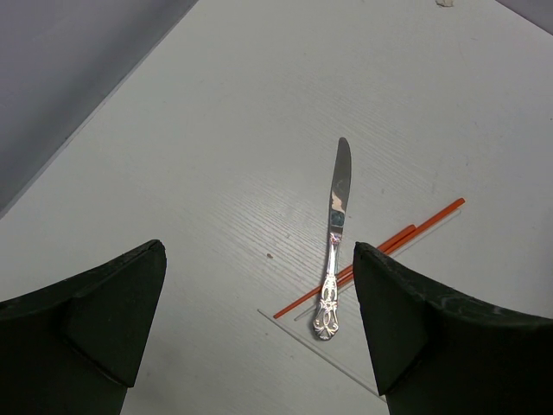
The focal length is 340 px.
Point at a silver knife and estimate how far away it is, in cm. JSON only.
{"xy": [325, 323], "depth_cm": 34.9}
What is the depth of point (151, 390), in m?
0.32
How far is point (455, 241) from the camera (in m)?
0.39
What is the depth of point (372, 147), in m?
0.41
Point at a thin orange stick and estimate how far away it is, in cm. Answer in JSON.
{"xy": [409, 229], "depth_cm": 38.6}
